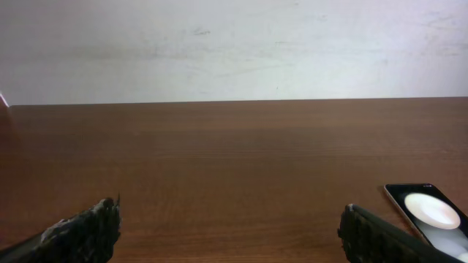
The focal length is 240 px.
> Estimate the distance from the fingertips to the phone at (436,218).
approx 330 millimeters
